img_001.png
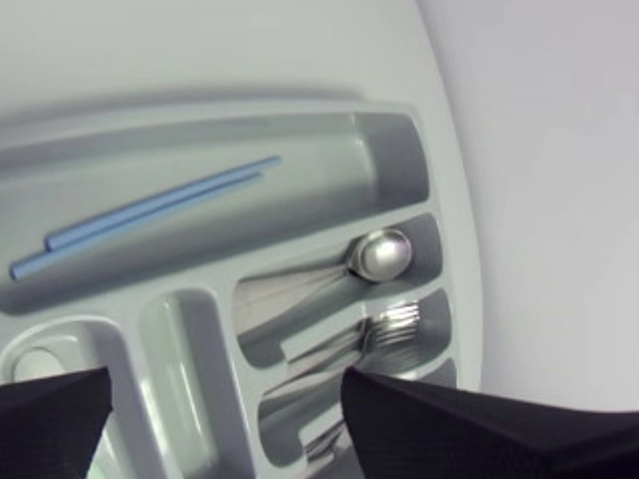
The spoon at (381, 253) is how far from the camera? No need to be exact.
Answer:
about 37 cm
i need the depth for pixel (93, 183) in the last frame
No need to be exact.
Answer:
about 22 cm
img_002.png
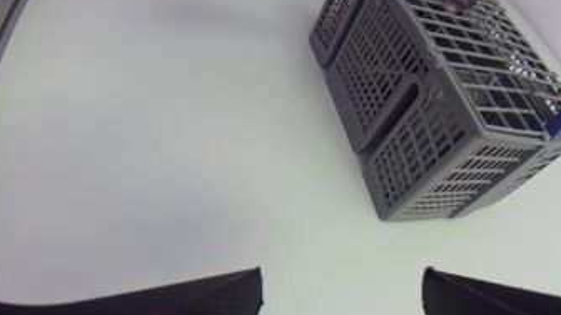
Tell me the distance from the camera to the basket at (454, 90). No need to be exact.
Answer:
about 19 cm
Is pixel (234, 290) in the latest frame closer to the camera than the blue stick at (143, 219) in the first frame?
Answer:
yep
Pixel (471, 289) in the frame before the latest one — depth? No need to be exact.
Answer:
about 58 cm
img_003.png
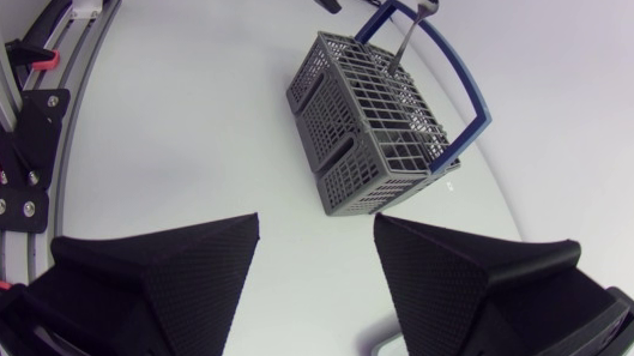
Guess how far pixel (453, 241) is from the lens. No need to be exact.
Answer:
about 7 cm
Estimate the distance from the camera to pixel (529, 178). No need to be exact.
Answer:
about 57 cm
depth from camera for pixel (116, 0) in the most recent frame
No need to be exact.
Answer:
about 29 cm
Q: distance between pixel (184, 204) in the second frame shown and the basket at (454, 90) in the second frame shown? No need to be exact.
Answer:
about 18 cm
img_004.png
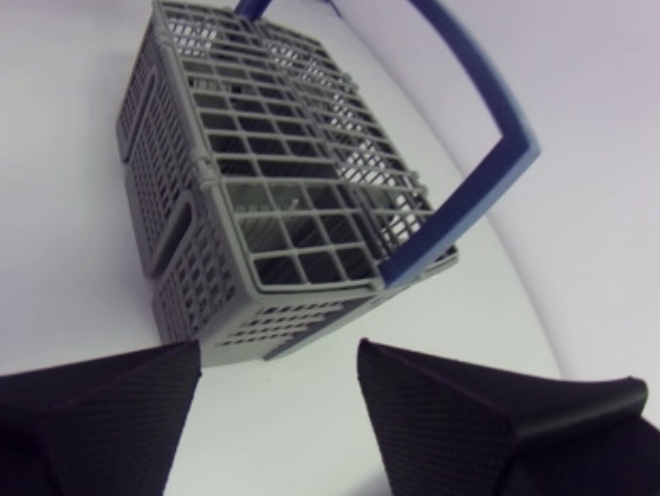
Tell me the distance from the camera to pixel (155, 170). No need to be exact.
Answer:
about 20 cm
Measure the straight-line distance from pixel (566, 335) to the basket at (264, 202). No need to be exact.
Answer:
about 61 cm
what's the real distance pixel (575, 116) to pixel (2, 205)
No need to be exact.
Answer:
about 73 cm
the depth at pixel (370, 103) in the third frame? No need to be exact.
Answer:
about 28 cm
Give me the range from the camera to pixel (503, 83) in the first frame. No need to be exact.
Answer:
about 56 cm
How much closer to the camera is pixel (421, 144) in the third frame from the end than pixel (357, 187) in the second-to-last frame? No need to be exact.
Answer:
6 cm
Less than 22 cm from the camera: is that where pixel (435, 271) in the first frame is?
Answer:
nope
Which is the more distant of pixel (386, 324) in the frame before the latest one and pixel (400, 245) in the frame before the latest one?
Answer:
pixel (386, 324) in the frame before the latest one
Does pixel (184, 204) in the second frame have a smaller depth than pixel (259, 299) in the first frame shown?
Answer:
yep
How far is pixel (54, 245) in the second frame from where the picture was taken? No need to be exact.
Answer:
about 20 cm
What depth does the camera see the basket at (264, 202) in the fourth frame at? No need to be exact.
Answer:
about 16 cm
